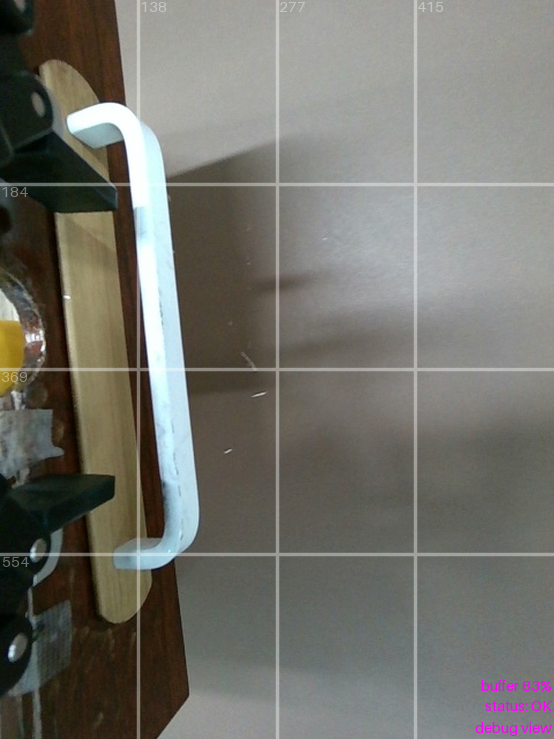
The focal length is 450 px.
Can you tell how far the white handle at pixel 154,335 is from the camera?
About 0.169 m.

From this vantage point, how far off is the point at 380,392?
Looks like 0.280 m.

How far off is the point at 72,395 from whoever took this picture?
About 0.175 m from the camera.

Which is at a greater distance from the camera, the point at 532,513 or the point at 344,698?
I'd go with the point at 344,698.

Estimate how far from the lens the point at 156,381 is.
0.169 m from the camera.

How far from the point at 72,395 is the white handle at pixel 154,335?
Somewhere around 0.041 m.

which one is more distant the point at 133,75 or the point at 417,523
the point at 133,75

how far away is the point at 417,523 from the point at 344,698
Just about 0.130 m.

